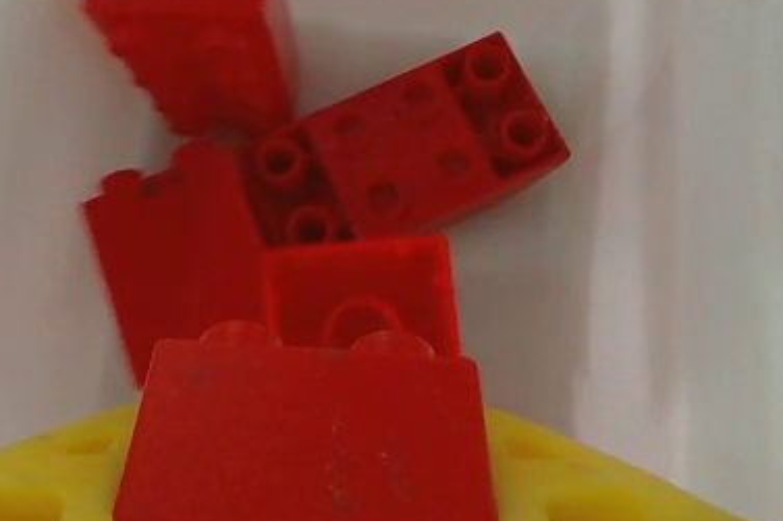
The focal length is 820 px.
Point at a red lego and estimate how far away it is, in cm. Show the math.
Pixel: (306, 488)
Opposite edges: (121, 481), (491, 481)
Size in pixels = 491 - 121 = 370 px
Physical size ≈ 3.0 cm
Distance = focal length * physical size / size in pixels = 820 * 3.0 / 370 = 6.6 cm
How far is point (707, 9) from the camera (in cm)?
11.6
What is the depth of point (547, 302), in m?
0.179
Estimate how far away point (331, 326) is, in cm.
12.2
